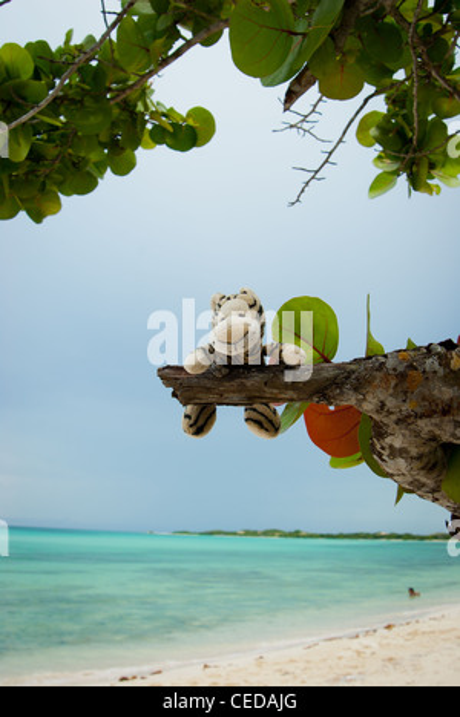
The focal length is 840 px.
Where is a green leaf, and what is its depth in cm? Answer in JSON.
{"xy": [301, 328], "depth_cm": 132.9}
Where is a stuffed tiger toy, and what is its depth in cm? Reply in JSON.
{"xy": [238, 353], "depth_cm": 113.6}
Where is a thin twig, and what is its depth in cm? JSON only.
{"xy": [172, 58], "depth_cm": 146.2}
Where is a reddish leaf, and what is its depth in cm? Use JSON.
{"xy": [335, 429], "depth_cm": 140.5}
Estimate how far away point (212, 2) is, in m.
1.51
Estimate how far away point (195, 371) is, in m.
1.14
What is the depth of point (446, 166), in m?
1.75
